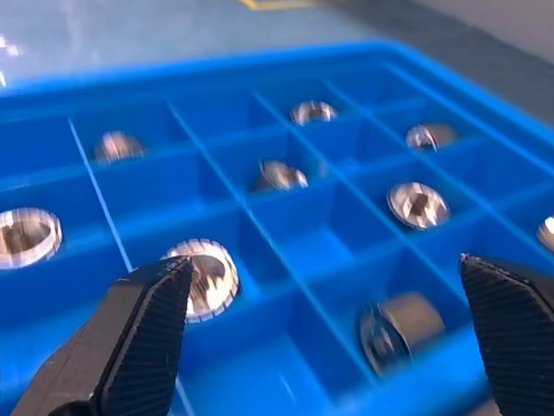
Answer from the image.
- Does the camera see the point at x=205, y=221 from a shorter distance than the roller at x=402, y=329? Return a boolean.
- False
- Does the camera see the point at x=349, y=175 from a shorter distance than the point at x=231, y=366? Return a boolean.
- False
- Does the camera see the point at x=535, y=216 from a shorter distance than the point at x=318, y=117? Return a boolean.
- True
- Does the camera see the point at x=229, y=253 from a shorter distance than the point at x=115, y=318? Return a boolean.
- False
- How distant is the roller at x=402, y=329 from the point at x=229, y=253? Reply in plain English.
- Around 8.9cm, point to point.
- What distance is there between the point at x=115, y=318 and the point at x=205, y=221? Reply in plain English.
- About 13.4cm.
